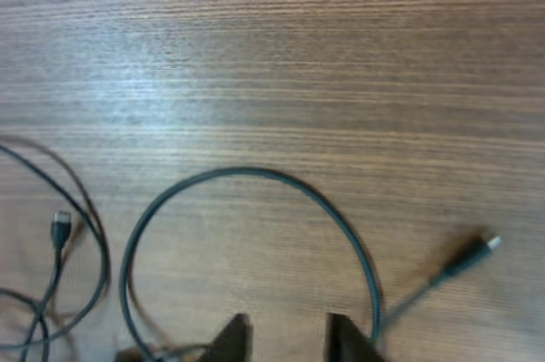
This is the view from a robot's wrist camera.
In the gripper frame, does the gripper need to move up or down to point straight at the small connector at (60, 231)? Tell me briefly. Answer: Shift down.
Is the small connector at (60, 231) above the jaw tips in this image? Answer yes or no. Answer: Yes.
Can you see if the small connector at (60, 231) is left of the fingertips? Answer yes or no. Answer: yes
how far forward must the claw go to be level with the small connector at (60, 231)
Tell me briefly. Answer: 11.7 cm in the pointing direction.
